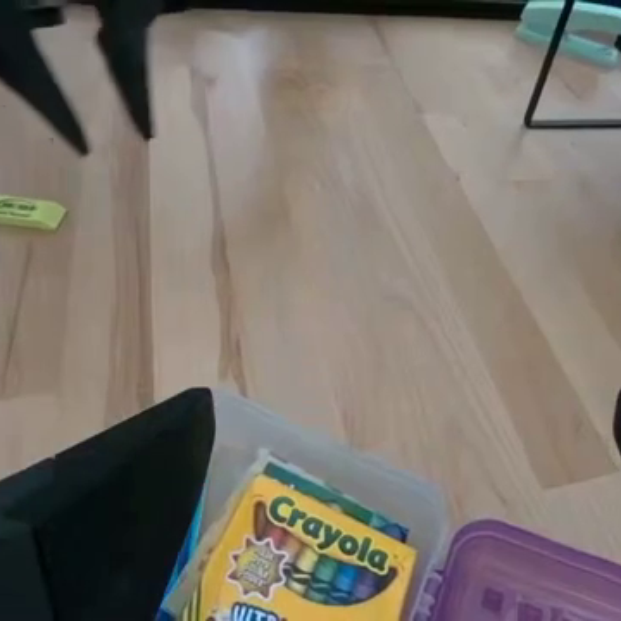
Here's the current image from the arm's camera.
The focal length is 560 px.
axial distance tip to the crayon box located at 314,558 - 2.6 inches
the crayon box located at 314,558 alignment move from the gripper axis - 1.1 inches to the left, 4.0 inches down
